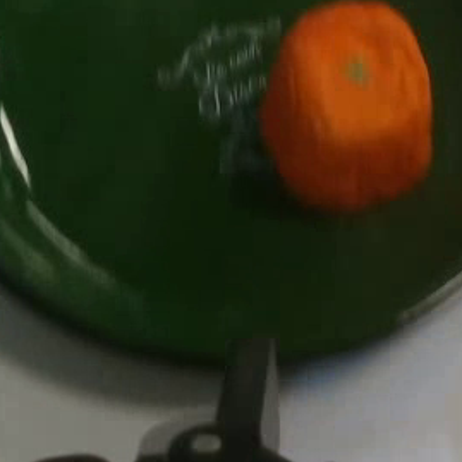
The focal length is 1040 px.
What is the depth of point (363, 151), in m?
0.339
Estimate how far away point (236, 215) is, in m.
0.353
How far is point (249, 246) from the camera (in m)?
0.348
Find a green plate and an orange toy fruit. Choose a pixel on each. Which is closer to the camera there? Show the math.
Green plate: at (103, 18), depth ≈ 38.1 cm
Orange toy fruit: at (347, 105), depth ≈ 33.7 cm
Comparison: 33.7 < 38.1
Answer: orange toy fruit
